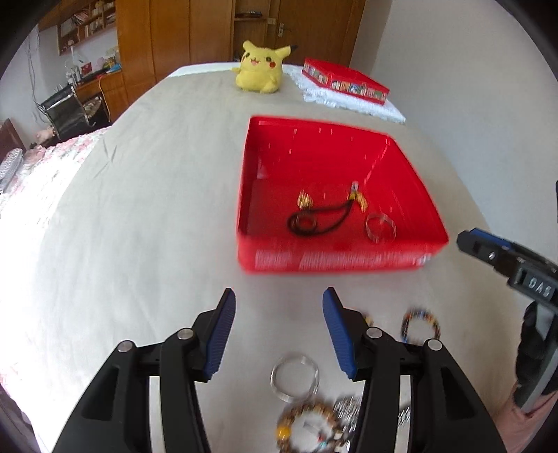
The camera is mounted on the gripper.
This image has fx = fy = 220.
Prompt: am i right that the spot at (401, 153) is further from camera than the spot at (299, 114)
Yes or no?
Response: no

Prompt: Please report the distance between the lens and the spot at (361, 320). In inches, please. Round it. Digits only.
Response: 3

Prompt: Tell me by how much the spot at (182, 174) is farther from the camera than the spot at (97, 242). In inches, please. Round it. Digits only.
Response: 3

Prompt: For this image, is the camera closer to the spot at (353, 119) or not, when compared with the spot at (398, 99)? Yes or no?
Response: yes

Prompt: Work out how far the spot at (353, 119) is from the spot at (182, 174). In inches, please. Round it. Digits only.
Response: 18

